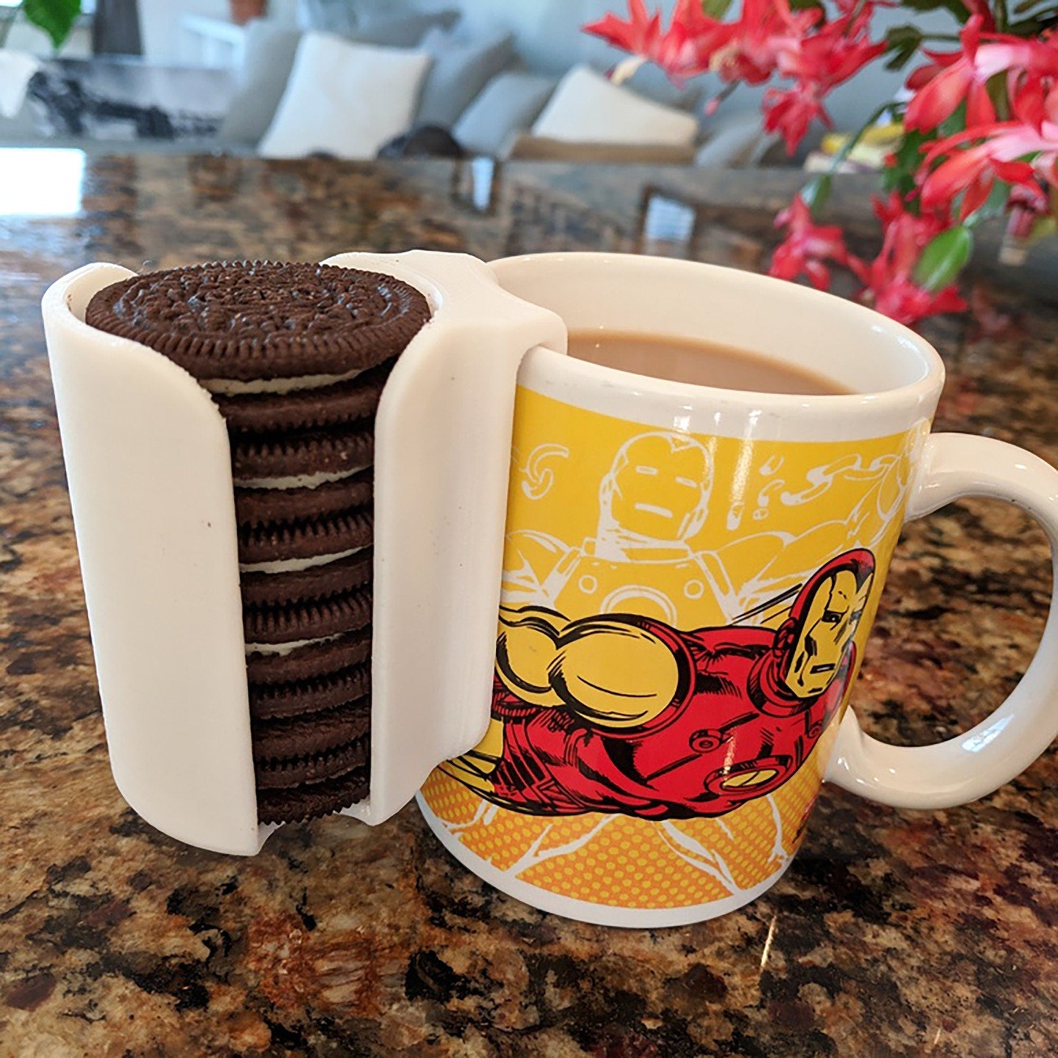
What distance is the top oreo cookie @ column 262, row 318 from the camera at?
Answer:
21.5cm
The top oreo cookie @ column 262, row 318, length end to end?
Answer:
4.5cm
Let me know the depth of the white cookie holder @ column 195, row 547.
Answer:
21.4cm
